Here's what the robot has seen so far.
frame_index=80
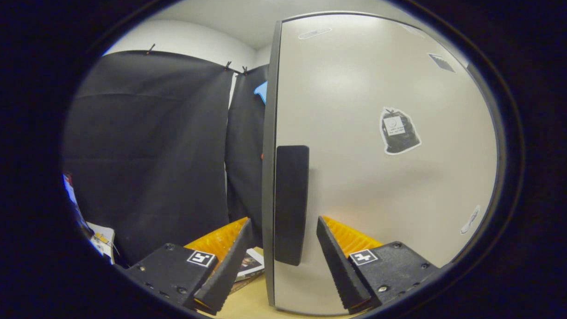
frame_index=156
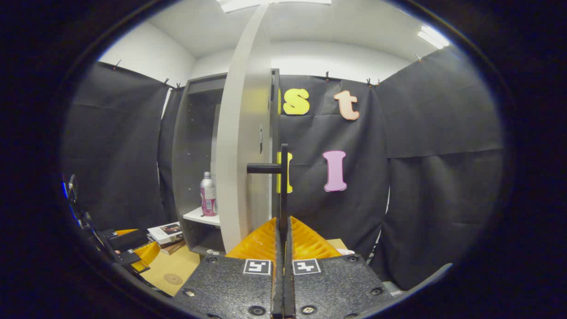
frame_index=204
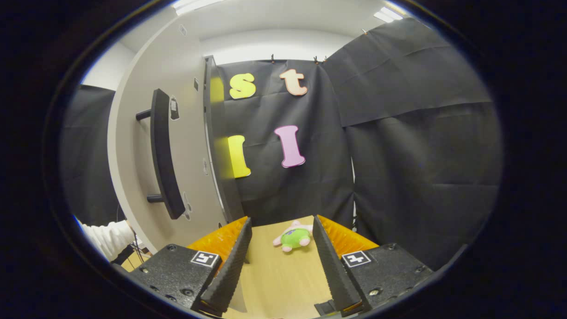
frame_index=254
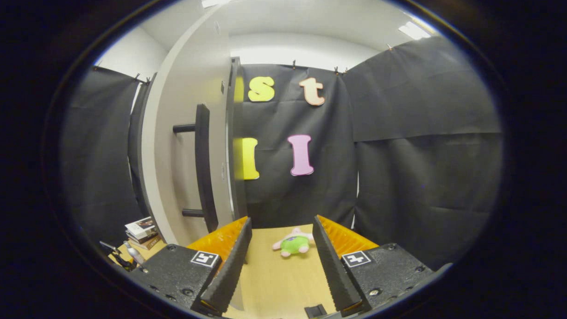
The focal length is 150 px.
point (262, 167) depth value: 37 inches
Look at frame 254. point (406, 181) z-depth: 22 inches
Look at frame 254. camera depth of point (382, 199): 29 inches
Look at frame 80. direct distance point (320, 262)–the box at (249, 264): 12 inches
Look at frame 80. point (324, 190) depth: 6 inches
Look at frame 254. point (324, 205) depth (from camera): 38 inches
